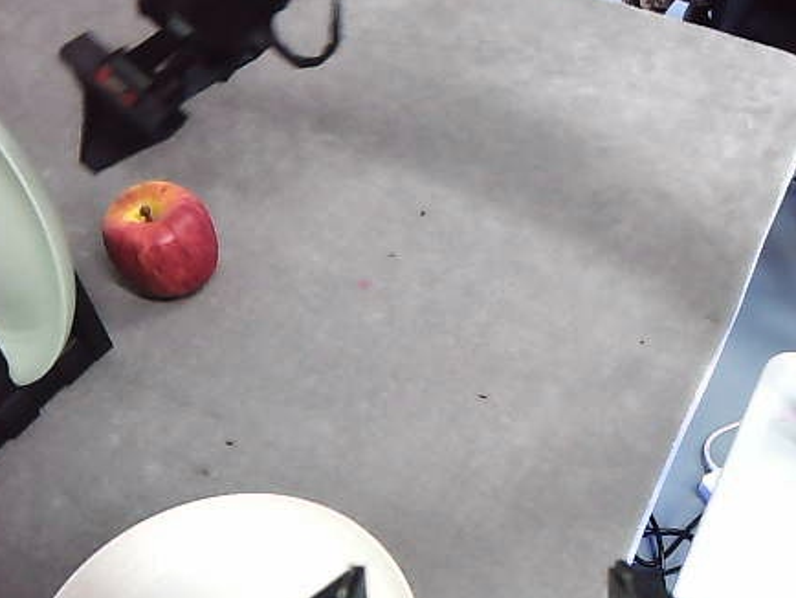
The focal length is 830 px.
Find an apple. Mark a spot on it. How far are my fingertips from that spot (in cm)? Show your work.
Where the fingertips would meet: pixel (488, 591), depth ≈ 13.3 cm
Apple: pixel (158, 228), depth ≈ 55.1 cm
Ahead = object depth - fingertip depth = 55.1 - 13.3 = 41.8 cm
Right of the fingertips ≈ -21.7 cm
Down from the fingertips ≈ -15.5 cm
Distance = √(ahead² + right² + down²) = √(41.8² + (-21.7)² + (-15.5)²) = 49.6 cm
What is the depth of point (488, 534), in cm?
50.0
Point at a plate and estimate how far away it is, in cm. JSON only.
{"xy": [184, 587], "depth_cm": 46.5}
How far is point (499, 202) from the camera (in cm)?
67.5
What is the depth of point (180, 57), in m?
0.49
